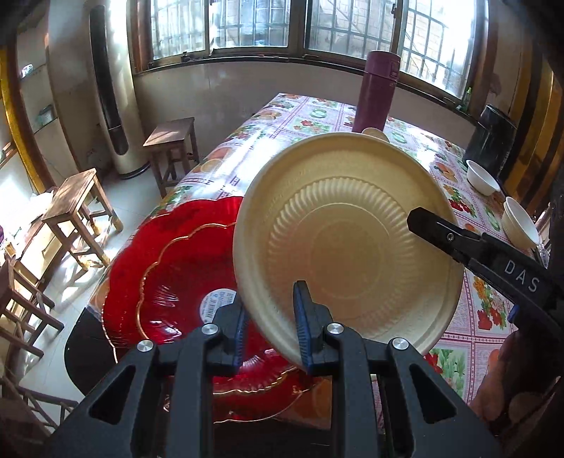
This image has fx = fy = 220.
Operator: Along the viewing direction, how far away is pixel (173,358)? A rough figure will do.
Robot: About 64 millimetres.
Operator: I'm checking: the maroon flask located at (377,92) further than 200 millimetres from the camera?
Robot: Yes.
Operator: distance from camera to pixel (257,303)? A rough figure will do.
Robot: About 90 millimetres.
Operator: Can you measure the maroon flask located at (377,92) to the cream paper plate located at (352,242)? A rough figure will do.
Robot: About 313 millimetres.
